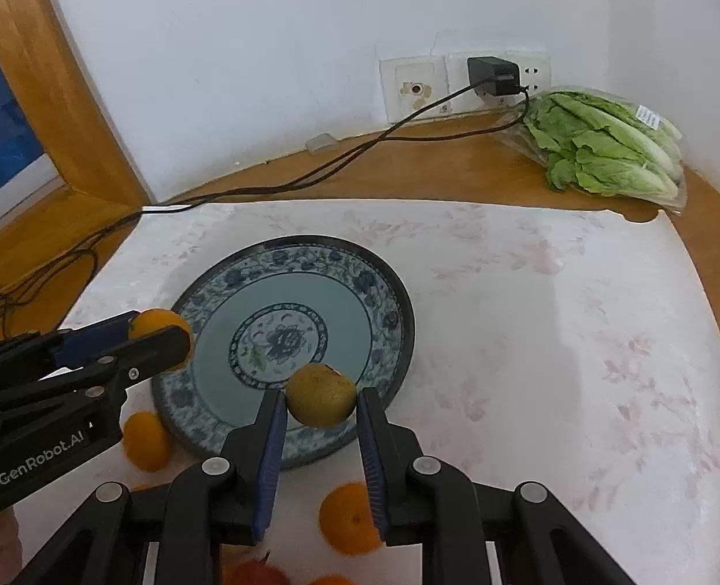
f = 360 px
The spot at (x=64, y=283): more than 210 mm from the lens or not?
yes
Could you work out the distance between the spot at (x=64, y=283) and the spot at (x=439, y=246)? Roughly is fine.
435 mm
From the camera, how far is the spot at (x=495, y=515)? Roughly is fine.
64 mm
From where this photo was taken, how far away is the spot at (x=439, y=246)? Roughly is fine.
269 mm
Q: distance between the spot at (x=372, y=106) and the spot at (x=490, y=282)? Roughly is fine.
286 mm
